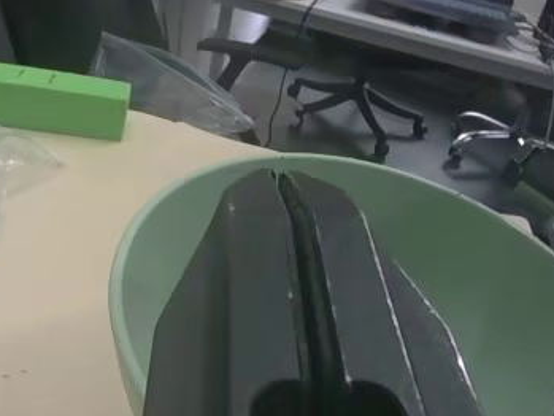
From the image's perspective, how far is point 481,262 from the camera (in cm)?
23.4

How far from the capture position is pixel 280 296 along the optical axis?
0.213ft

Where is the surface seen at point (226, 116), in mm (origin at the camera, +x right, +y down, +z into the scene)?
(-79, -141, 947)

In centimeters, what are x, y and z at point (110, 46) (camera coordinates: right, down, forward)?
(-26.4, -25.5, 95.5)

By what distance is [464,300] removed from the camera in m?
0.234

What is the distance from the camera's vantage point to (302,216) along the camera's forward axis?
0.250 ft

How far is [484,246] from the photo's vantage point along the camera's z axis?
23.4 centimetres

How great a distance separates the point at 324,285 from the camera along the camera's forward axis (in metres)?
0.066

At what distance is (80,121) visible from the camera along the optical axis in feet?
1.989

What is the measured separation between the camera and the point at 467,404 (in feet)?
0.208

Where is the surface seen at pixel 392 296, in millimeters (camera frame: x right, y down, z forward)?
(12, 9, 68)

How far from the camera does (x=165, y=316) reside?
7.2 cm
